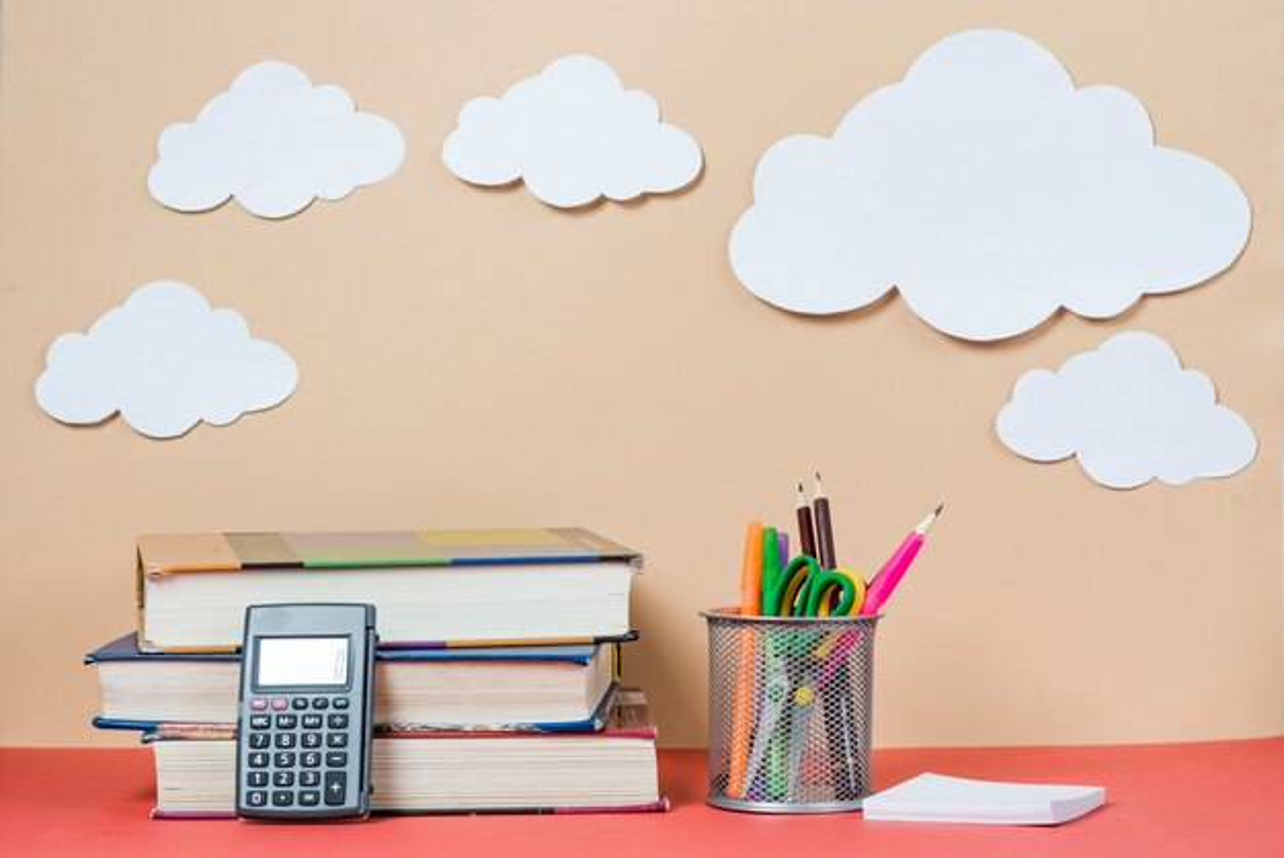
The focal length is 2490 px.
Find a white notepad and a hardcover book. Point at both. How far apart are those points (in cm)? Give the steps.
White notepad: pixel (981, 801), depth ≈ 125.0 cm
Hardcover book: pixel (396, 686), depth ≈ 125.9 cm
Offset in the image plane ≈ 29.9 cm
Depth offset = 125.9 − 125.0 = 0.9 cm
Total distance = √(offset in the image plane² + depth offset²) = √(29.9² + 0.9²) = 29.9 cm
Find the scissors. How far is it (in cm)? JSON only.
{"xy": [784, 651], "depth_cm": 128.1}
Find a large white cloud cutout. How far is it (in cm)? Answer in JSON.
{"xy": [985, 200], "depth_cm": 149.9}
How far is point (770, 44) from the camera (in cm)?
150.3
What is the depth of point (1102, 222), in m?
1.498
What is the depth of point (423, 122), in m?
1.489
